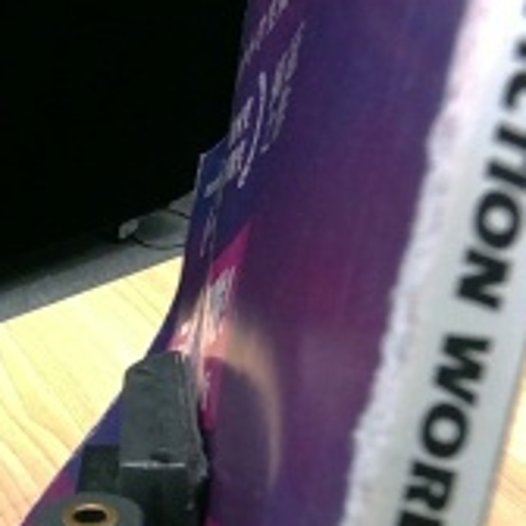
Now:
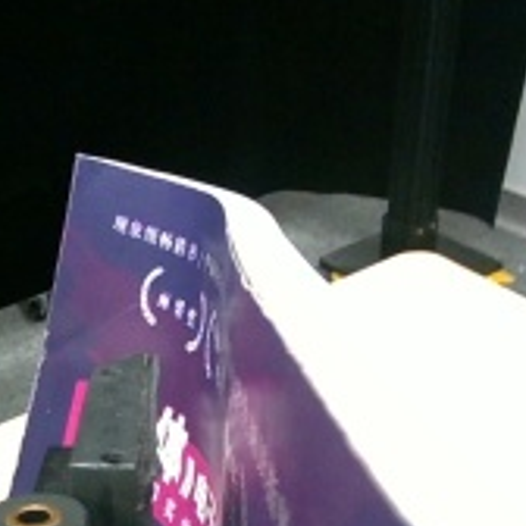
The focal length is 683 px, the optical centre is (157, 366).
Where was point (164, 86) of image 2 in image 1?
[114, 53]
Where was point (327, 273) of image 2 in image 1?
hidden
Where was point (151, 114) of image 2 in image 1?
[101, 82]
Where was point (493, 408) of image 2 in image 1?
hidden
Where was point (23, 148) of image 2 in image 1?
out of view
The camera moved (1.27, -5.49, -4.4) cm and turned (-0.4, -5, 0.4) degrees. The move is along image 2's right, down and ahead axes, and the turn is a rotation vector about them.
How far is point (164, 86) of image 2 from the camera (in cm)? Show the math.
In image 1: (114, 53)
Lens distortion: small
Corrected for the turn = (114, 53) rotated by (0.4, 5, -0.4) degrees = (171, 48)
Parallax in y = 48 − 86 = -38 px
Pixels from centre = 48 − 366 = -318 px
Depth = (focal length × move down − pixels from centre × move ahead) ÷ parallax = (683 × (-5.49) − (-318) × (-4.4)) ÷ (-38) = (-3749.67 − 1399.2) ÷ (-38) = -5148.87 ÷ (-38) = 135.5 cm
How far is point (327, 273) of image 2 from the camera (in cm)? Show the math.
In image 1: hidden, so can't triangulate
Depth ≈ 169.1 cm
